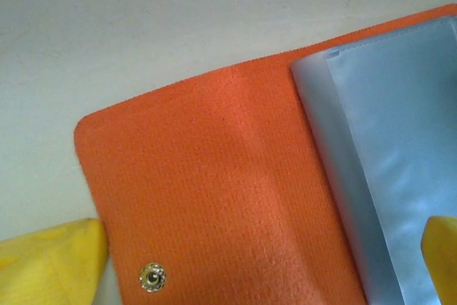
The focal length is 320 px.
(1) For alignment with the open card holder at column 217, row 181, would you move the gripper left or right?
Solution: Left.
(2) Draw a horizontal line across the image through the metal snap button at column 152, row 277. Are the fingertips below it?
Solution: No.
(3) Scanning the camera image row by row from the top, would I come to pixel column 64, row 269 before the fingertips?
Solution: No.
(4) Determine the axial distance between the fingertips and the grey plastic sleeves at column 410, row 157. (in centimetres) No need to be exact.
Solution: Around 2cm.
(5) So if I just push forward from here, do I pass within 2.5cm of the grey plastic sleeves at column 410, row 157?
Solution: No.
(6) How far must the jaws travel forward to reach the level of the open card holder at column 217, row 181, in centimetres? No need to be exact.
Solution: Around 1cm.
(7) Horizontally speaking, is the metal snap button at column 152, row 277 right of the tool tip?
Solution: No.
